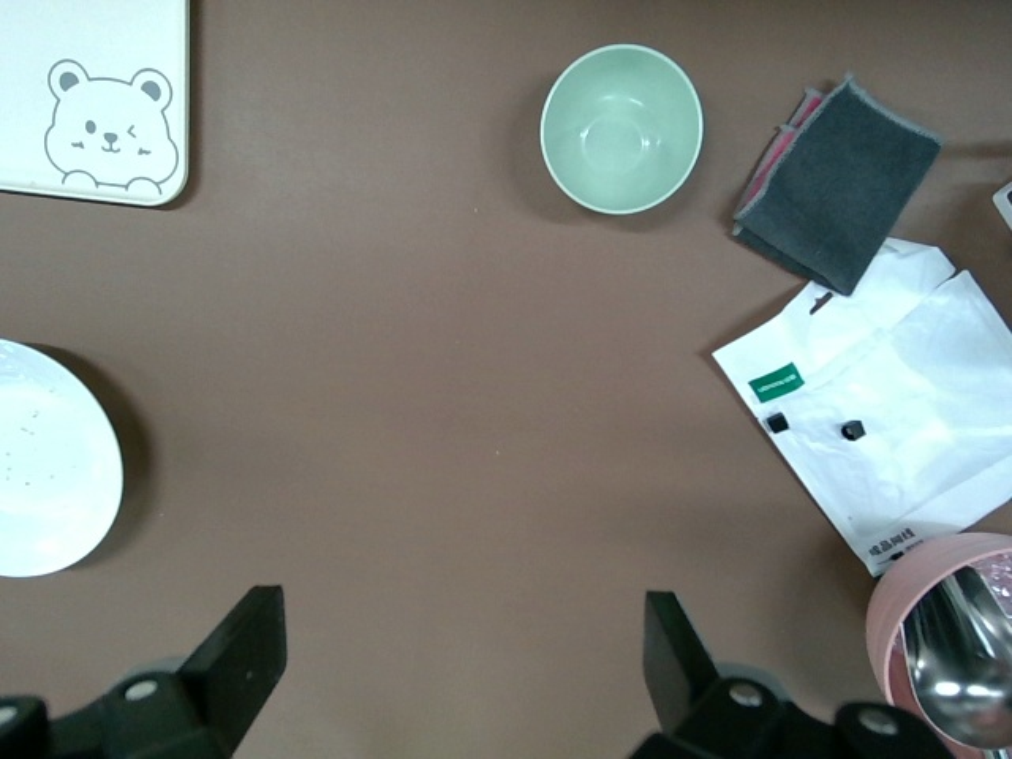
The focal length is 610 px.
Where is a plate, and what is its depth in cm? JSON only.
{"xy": [60, 462], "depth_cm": 57.4}
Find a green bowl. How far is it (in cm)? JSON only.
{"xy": [623, 111], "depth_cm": 48.9}
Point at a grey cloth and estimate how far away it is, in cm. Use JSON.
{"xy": [819, 214], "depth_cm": 49.5}
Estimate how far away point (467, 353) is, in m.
0.546
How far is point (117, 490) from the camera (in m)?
0.548
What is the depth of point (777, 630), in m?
0.585
